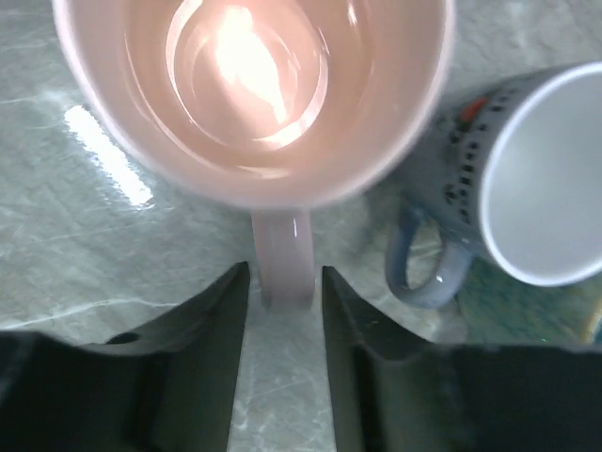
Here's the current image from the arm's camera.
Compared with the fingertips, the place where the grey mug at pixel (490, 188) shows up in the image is higher.
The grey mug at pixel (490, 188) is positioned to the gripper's right.
